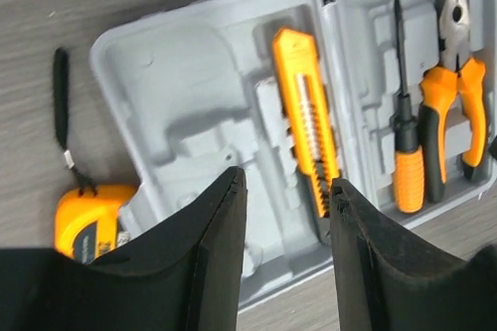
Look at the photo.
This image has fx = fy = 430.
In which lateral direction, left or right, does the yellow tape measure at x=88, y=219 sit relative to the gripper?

left

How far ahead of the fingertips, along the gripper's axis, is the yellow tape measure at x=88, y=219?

0.028 metres

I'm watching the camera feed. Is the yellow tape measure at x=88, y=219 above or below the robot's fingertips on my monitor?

below

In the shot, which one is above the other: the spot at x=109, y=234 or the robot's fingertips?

the robot's fingertips

